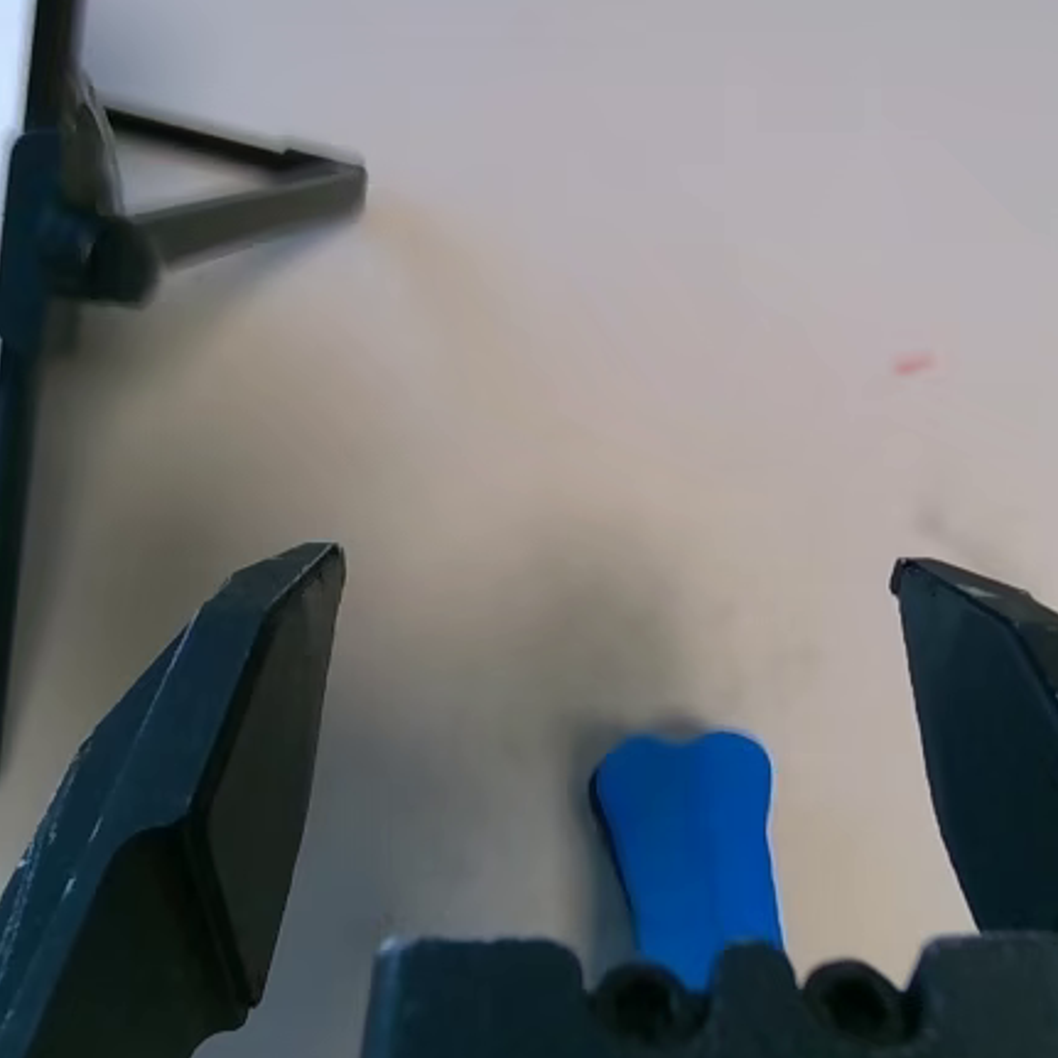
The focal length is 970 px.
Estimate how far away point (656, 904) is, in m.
0.152
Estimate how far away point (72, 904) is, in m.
0.066
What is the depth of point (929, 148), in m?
0.206
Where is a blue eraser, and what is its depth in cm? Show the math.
Pixel: (683, 806)
Opposite edges: (617, 866), (769, 855)
Size in the image = √((769 - 617)² + (866 - 855)²) = 152 px
Real size ≈ 2.5 cm
Distance from the camera = focal length × real size / size in the image = 970 × 2.5 / 152 = 16.0 cm
